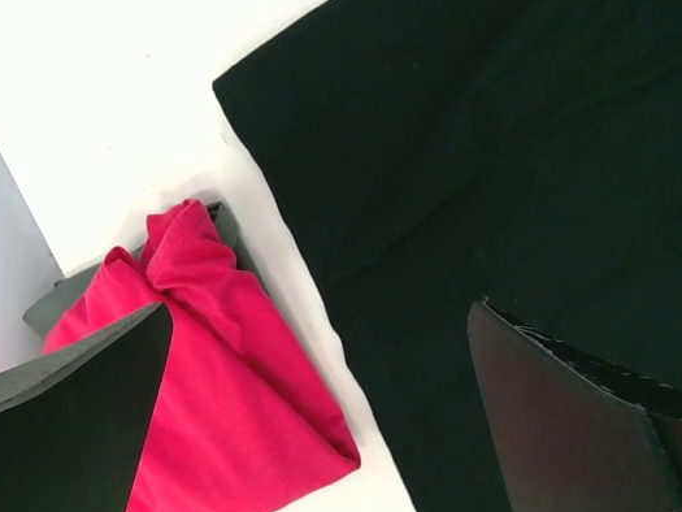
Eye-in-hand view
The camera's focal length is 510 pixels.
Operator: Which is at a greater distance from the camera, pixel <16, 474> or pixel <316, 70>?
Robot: Pixel <316, 70>.
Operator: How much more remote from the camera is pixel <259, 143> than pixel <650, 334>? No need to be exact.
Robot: 46 mm.
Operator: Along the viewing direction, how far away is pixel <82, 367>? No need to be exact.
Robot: 95 mm.
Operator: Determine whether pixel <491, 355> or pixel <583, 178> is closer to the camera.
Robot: Pixel <491, 355>.
